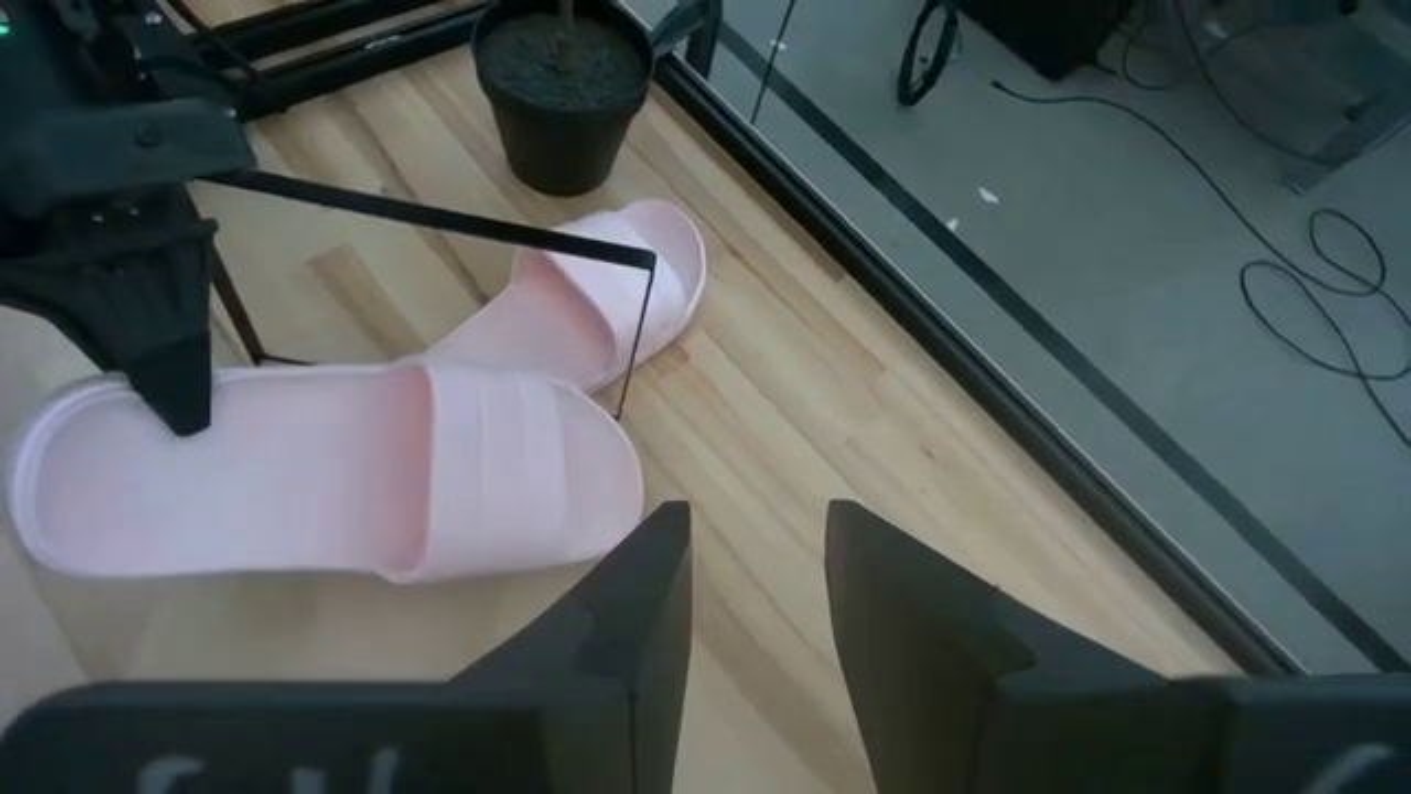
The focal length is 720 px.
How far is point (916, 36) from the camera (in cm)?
200.7
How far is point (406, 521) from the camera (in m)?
0.323
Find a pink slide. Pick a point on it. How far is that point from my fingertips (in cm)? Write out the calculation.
Where the fingertips would meet: at (770, 523), depth ≈ 10.9 cm
Pink slide: at (408, 473), depth ≈ 32.6 cm
Ahead = object depth - fingertip depth = 32.6 - 10.9 = 21.7 cm
Right of the fingertips ≈ -14.4 cm
Down from the fingertips ≈ 1.4 cm
Total distance = √(ahead² + right² + down²) = √(21.7² + (-14.4)² + 1.4²) = 26.1 cm
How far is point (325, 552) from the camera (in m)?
0.303
